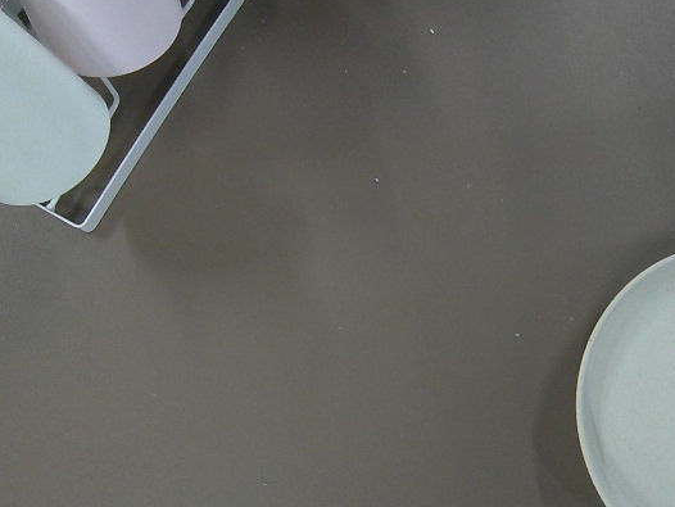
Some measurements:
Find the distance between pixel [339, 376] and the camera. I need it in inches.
14.5 in
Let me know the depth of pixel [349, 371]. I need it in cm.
36.8 cm
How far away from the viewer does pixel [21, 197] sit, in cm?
29.0 cm
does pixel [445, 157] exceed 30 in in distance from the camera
No
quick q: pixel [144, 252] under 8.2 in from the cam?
No
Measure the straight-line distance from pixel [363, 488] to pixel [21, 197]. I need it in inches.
9.7 in
